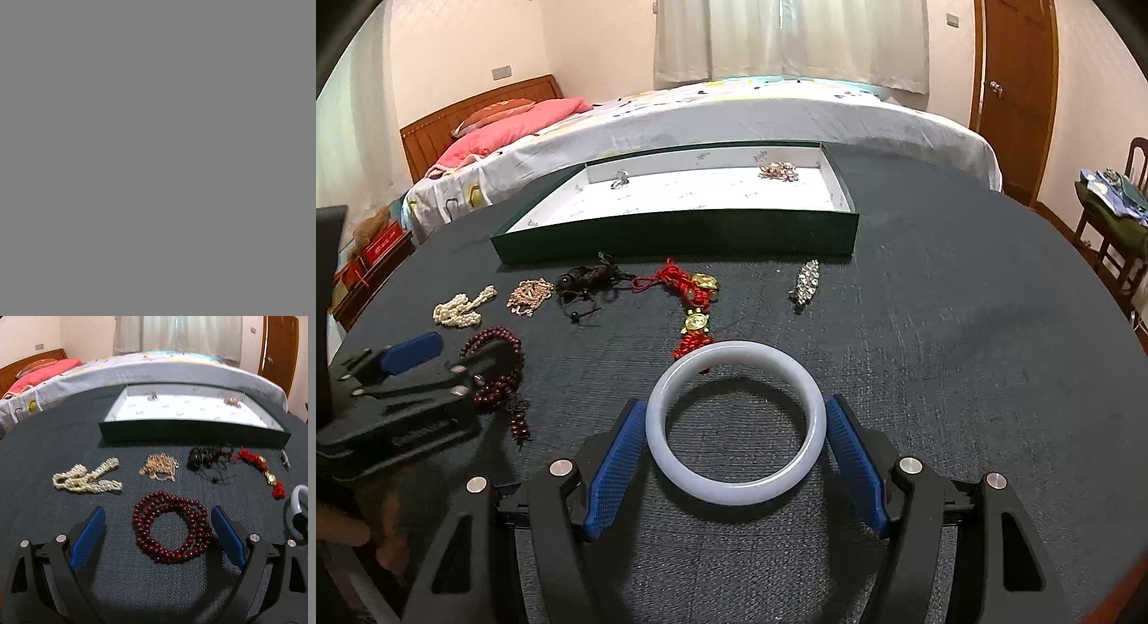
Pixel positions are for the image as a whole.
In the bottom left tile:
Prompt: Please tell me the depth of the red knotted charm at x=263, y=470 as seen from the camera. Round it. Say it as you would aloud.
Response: Sixteen centimetres.

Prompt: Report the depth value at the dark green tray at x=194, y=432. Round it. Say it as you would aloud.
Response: Nineteen centimetres.

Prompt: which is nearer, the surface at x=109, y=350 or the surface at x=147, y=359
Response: The surface at x=147, y=359.

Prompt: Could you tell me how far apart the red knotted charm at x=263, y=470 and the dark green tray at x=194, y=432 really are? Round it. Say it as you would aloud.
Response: Eleven centimetres.

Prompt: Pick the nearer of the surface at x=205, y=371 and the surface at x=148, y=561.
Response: The surface at x=148, y=561.

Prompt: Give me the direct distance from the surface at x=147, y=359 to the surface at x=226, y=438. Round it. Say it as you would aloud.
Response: Eighty centimetres.

